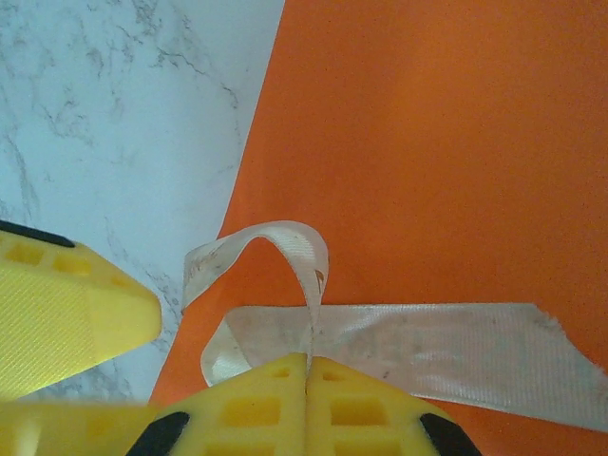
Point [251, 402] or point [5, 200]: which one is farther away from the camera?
Point [5, 200] is more distant.
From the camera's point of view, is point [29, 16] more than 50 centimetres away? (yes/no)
No
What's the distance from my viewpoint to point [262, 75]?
18.8 centimetres or so.
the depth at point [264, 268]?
14.6 centimetres.
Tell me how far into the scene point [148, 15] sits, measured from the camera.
I'd estimate 23.1 centimetres.
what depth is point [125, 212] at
Around 24.5 centimetres.
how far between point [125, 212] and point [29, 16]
The distance is about 20.6 centimetres.
